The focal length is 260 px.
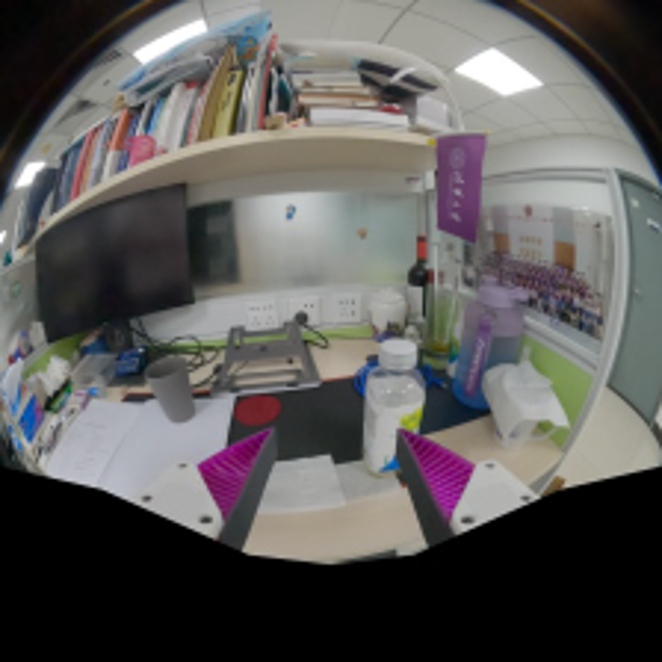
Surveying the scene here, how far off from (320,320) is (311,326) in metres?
0.029

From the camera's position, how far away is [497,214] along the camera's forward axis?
0.371 m

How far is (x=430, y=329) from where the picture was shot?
61.2 centimetres

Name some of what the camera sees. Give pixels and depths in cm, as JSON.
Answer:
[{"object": "worktop", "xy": [326, 524], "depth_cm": 23.1}, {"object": "bottle", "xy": [391, 406], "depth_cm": 23.7}]

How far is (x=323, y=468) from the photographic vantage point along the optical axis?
314 millimetres

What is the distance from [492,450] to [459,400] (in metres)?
0.136

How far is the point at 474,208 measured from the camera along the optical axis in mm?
340

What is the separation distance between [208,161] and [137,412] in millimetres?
528

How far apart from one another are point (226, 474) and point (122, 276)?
644 millimetres

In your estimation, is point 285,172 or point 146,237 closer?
point 146,237

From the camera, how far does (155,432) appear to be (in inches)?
13.75

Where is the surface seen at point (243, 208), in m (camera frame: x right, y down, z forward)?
(-0.234, -0.319, 0.599)

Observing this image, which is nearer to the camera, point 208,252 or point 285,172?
point 285,172

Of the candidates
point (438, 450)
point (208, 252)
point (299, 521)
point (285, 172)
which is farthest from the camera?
point (208, 252)

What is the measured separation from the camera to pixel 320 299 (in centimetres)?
68.8

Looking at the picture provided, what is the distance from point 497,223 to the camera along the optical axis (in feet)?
1.237

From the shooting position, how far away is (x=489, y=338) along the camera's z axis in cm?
33.1

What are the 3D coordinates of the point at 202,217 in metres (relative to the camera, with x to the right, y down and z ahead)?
(-0.350, -0.302, 0.583)
